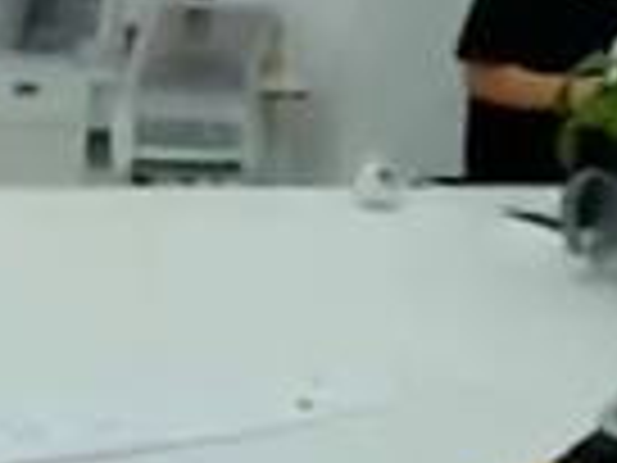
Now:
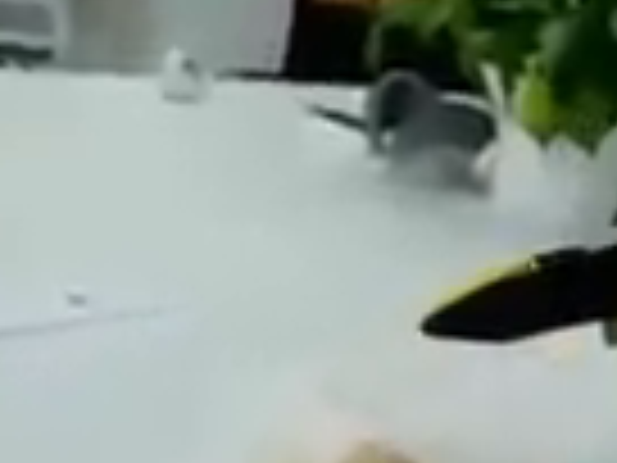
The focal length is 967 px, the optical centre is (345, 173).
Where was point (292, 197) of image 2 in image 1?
[498, 298]
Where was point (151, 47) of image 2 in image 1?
[338, 158]
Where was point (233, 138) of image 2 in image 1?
[433, 242]
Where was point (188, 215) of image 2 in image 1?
[400, 321]
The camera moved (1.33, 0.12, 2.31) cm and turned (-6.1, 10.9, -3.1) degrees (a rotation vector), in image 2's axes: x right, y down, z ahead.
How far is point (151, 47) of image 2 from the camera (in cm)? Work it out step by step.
Same point in image 1: (338, 158)
Lens distortion: small
Corrected for the turn = (338, 158) rotated by (6.1, -10.9, 3.1) degrees = (154, 47)
Parallax in x = 154 − 151 = 3 px, too small to triangulate
Depth ≈ 323.4 cm
